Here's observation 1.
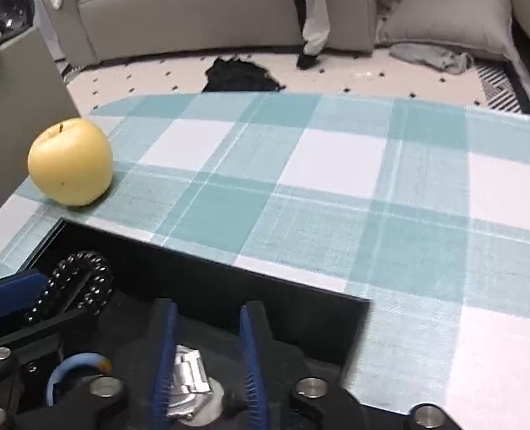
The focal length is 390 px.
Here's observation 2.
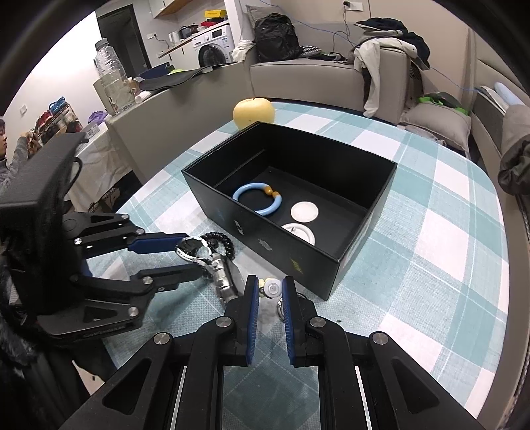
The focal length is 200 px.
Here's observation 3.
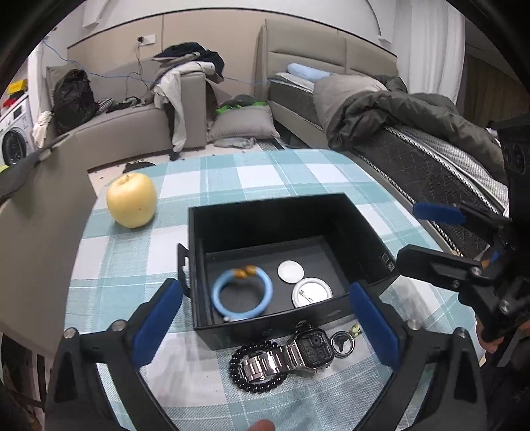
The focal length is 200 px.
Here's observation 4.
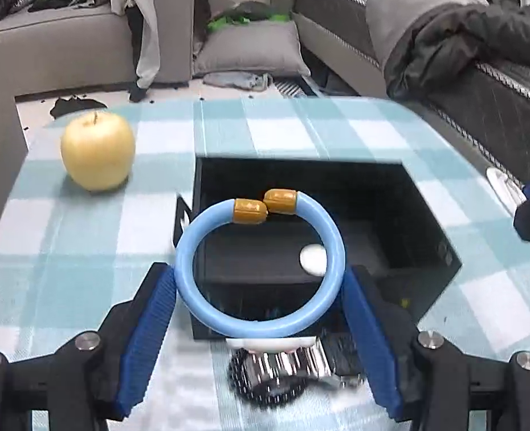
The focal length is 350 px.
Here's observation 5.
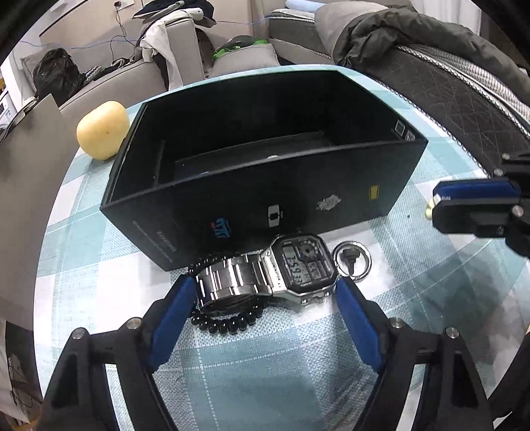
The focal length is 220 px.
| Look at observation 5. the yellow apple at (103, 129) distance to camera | 18.2 centimetres |
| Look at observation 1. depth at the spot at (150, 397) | 7.6 centimetres |
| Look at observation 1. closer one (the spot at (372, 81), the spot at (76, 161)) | the spot at (76, 161) |
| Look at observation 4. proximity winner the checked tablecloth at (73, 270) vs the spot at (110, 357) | the spot at (110, 357) |
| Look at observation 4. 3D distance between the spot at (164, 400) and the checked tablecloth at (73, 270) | 13.1 centimetres |
